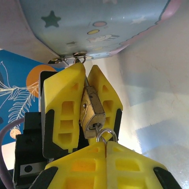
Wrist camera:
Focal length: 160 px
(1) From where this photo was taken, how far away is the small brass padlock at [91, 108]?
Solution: 0.098 metres
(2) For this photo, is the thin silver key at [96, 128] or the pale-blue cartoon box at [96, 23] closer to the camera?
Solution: the pale-blue cartoon box
